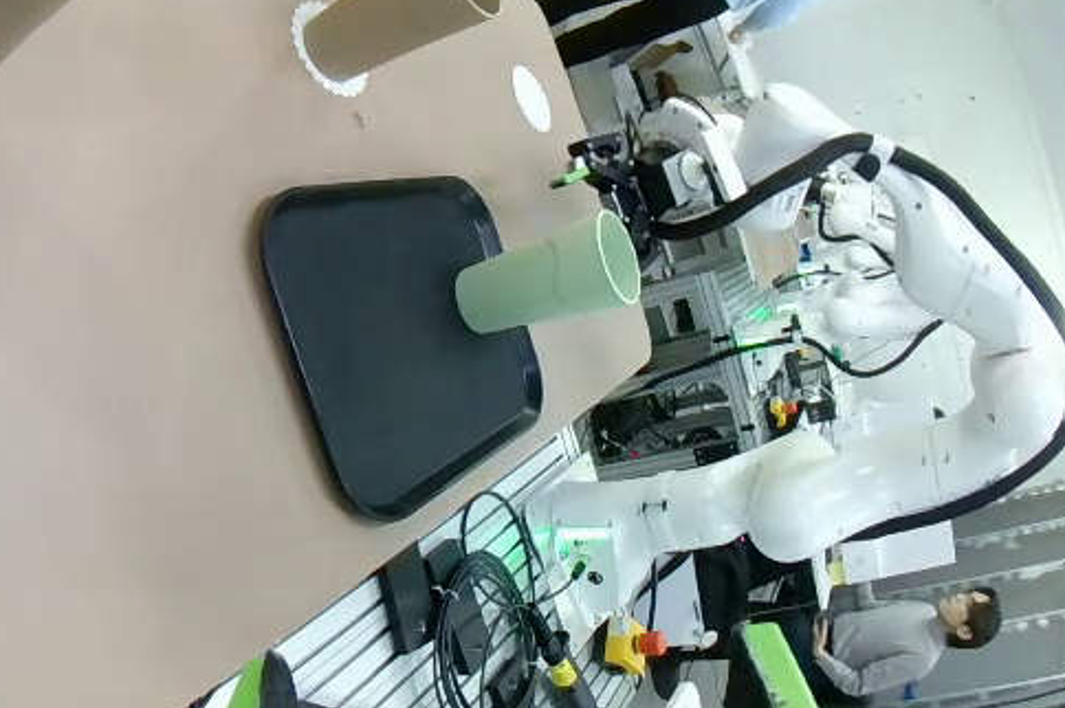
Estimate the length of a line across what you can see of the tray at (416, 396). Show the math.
Actual size: about 26.4 cm
Opposite edges: (357, 184), (453, 479)
Apparent size = sqrt((453 - 357)^2 + (479 - 184)^2) = 310 px
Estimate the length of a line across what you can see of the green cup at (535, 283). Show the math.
Actual size: about 17.0 cm
Opposite edges: (461, 308), (633, 251)
Apparent size = sqrt((633 - 461)^2 + (308 - 251)^2) = 181 px
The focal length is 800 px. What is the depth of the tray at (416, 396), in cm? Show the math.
Depth = focal length * actual size / apparent size = 800 * 26.4 / 310 = 68.1 cm
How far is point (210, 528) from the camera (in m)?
0.473
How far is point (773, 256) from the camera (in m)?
2.524
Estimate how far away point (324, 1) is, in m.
0.664
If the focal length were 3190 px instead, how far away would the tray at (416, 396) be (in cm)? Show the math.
Depth = focal length * actual size / apparent size = 3190 * 26.4 / 310 = 271.7 cm
